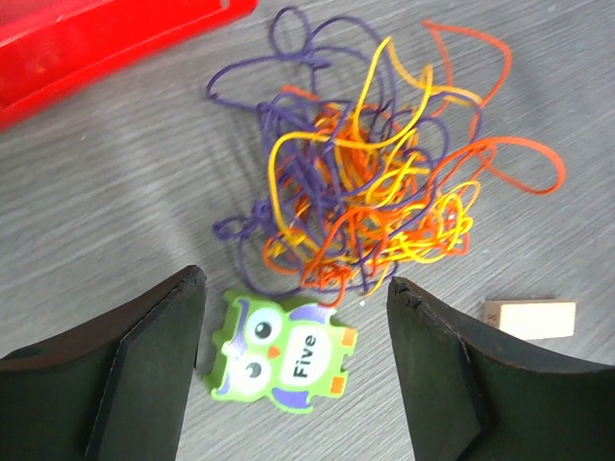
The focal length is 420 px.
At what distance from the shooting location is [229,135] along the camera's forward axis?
20.1 cm

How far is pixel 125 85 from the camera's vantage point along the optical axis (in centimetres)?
18.0

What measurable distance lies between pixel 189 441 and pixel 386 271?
0.445 ft

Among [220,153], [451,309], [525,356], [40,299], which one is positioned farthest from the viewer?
[220,153]

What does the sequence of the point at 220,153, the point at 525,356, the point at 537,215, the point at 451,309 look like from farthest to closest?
the point at 537,215 > the point at 220,153 > the point at 451,309 > the point at 525,356

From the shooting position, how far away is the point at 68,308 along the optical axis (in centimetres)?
17.5

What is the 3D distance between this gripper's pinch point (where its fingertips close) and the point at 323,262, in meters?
0.049

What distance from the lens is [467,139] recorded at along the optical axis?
10.44 inches

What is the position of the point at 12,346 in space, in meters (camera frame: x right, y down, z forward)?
(-0.121, 0.047, 0.167)

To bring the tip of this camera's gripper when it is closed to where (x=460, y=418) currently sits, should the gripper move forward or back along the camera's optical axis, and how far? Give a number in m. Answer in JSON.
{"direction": "back", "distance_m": 0.066}

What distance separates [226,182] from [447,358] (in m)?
0.140

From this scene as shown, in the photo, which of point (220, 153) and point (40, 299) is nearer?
point (40, 299)

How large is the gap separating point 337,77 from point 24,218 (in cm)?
16.3

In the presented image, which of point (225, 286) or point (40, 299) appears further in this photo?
point (225, 286)

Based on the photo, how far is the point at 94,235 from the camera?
0.178 m

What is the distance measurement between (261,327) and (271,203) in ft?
0.192

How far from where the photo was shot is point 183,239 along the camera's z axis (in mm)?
193

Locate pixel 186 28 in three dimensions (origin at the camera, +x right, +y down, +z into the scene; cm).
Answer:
(-4.7, -7.9, 16.0)

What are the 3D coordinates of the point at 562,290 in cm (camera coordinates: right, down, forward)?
(19.2, 4.5, 31.2)

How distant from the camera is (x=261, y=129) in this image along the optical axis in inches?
8.02

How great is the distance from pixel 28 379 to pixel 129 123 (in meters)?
0.150

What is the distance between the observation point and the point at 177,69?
0.189 meters

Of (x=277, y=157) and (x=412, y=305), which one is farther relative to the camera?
(x=277, y=157)

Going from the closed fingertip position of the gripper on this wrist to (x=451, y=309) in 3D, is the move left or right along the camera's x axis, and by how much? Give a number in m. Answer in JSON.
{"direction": "right", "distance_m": 0.041}

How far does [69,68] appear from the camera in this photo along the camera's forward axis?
0.141 meters

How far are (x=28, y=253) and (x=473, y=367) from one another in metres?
0.172

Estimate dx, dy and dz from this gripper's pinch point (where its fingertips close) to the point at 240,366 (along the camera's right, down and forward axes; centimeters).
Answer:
(-2.6, 4.3, 4.0)
